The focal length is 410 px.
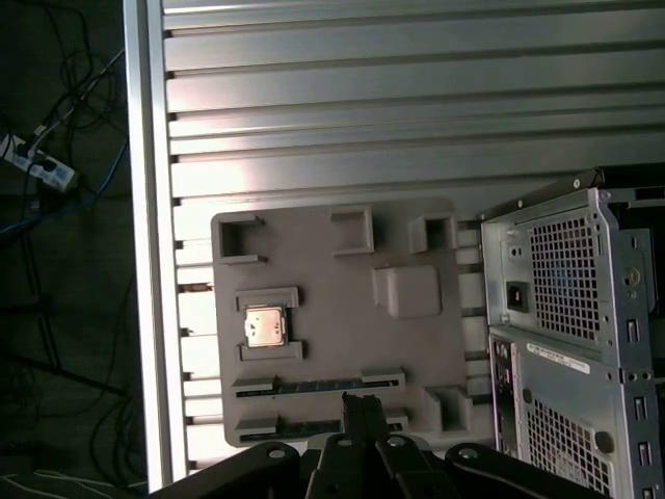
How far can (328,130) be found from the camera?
37.8cm

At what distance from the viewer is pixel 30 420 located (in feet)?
3.894

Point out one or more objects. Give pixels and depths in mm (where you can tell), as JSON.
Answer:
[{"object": "cpu", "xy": [264, 326], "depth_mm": 350}, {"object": "grey fixture plate", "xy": [333, 260]}]

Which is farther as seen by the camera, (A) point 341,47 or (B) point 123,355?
(B) point 123,355

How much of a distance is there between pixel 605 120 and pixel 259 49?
1.081 feet

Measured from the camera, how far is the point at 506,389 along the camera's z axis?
0.330 meters

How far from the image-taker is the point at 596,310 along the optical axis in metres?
0.234

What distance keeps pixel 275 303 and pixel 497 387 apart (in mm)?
202

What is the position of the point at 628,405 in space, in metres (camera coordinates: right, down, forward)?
(0.144, 0.074, 0.198)

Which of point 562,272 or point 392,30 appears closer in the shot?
point 562,272

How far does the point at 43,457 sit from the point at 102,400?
241 mm

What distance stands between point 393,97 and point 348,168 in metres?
0.079

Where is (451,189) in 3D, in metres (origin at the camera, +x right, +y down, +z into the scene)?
(0.109, -0.060, 0.376)

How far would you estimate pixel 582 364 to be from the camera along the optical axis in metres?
0.228

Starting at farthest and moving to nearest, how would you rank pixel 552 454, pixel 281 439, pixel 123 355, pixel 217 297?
pixel 123 355 > pixel 217 297 > pixel 281 439 > pixel 552 454

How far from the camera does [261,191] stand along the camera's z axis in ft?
1.232

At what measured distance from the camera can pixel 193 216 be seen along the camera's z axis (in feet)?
1.227

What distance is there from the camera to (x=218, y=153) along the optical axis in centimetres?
37.7
